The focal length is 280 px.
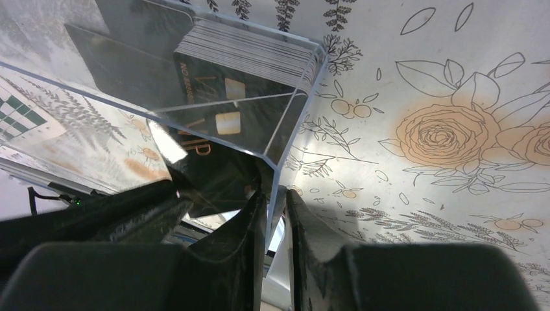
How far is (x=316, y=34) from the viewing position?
11.1 centimetres

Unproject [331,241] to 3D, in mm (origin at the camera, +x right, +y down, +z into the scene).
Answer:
(15, 23, 79)

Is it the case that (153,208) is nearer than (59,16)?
Yes

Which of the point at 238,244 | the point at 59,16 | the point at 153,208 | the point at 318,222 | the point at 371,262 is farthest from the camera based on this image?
the point at 59,16

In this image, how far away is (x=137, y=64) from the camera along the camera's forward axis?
0.162 metres

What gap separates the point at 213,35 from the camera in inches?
4.72

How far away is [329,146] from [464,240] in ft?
0.377

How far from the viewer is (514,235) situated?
0.532 ft

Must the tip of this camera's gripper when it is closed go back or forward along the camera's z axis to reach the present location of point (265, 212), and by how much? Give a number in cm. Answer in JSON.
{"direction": "back", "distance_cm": 2.1}

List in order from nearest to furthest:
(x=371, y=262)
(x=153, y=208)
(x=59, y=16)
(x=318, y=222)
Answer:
(x=371, y=262), (x=318, y=222), (x=153, y=208), (x=59, y=16)

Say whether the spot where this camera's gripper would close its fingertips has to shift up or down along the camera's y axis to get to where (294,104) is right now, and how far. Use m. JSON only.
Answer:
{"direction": "up", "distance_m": 0.039}

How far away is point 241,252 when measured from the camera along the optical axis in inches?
2.72

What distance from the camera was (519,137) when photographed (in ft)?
0.372

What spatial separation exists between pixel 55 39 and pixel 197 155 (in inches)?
5.38

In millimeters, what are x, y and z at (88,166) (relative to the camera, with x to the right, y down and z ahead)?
(-251, 10, 369)

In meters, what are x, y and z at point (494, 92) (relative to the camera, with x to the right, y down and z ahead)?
(0.081, -0.025, 0.103)

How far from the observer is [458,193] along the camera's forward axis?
152mm

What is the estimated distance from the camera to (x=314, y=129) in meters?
0.156

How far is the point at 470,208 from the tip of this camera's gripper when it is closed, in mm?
111

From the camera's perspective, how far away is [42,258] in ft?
0.109

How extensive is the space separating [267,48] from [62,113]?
0.251 meters

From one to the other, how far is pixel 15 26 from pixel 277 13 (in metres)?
0.188

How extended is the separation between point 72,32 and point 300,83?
5.92 inches

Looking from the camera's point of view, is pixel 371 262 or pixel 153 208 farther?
pixel 153 208

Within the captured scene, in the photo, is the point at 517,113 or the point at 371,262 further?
the point at 517,113

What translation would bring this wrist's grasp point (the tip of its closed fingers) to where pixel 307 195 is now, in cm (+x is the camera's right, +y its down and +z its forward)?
(2.4, 1.0, 6.5)

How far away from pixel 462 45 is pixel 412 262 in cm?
9.4
